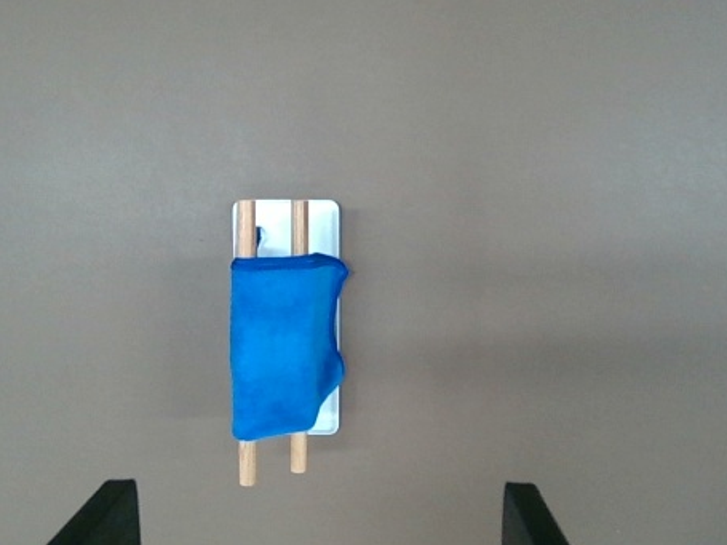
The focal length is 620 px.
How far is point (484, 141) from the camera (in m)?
0.622
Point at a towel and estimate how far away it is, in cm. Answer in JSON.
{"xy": [285, 358], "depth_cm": 51.9}
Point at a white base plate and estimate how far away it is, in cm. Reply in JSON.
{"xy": [270, 211], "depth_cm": 58.4}
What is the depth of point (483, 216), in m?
0.628
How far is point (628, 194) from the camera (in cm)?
62.6
